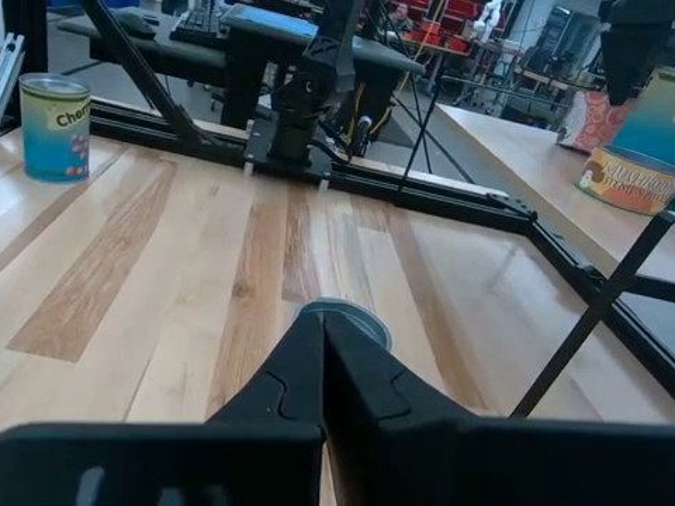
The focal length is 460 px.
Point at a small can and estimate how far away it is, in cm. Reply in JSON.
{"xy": [55, 96], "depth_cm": 44.4}
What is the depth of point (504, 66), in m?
3.807
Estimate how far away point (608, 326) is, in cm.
48.5
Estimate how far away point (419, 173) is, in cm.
77.0
